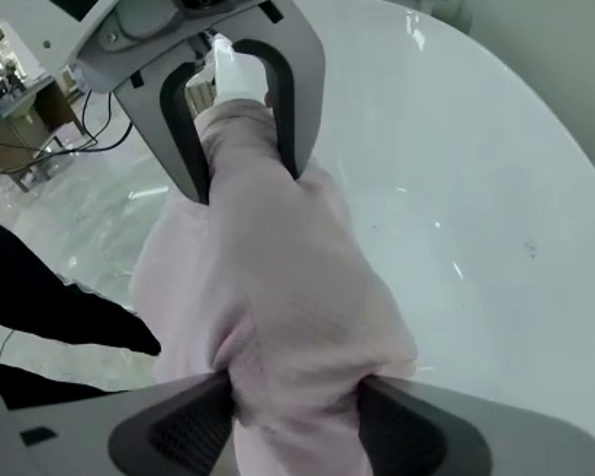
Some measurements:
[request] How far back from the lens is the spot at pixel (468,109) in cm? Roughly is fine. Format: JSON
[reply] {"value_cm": 50}
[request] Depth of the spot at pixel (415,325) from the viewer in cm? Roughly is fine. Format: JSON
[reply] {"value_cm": 50}
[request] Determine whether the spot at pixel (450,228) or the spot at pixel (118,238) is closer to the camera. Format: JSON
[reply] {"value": "spot at pixel (450,228)"}
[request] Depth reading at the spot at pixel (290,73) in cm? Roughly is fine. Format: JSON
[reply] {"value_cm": 11}
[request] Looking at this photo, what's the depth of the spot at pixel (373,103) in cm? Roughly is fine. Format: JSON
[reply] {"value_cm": 64}
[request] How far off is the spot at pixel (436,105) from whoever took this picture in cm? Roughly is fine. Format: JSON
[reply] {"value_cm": 57}
